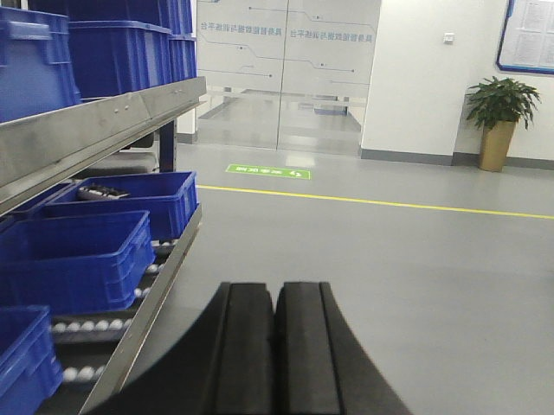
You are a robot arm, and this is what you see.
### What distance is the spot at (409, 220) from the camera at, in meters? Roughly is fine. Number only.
2.8

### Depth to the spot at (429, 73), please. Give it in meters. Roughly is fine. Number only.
4.1

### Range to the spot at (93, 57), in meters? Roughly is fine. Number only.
0.9

